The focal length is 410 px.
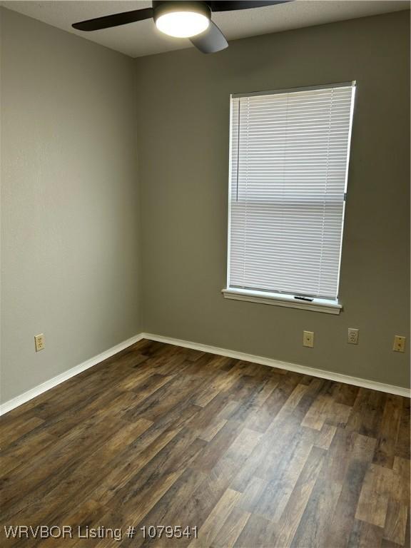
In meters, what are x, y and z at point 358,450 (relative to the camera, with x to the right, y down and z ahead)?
(0.87, 1.01, 2.33)

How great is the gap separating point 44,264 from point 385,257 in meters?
2.41

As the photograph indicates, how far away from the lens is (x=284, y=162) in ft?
10.2

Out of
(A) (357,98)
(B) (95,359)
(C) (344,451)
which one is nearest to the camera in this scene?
(C) (344,451)

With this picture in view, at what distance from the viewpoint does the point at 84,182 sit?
318 cm

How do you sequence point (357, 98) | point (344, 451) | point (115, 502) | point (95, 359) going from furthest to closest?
point (95, 359) > point (357, 98) > point (344, 451) > point (115, 502)

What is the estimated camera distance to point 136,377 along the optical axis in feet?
10.5

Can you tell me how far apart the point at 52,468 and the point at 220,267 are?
6.44 feet

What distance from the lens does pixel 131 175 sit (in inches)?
144

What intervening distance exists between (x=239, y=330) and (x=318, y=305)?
0.73m

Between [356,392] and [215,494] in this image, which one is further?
[356,392]

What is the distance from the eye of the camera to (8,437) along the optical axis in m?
2.44

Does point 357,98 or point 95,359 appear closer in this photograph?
point 357,98

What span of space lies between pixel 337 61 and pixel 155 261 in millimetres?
2173

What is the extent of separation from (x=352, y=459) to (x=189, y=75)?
3.00 m

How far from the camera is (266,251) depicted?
3297 mm

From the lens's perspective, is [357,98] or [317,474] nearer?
[317,474]

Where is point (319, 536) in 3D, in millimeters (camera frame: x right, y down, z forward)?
(494, 1138, 1771)

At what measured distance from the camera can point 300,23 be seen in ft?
9.11

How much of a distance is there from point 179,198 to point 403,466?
2547 millimetres

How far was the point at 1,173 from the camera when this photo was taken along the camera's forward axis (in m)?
2.55

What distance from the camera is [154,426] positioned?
257 cm

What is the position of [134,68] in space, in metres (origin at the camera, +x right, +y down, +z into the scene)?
(-0.62, -1.79, 3.56)
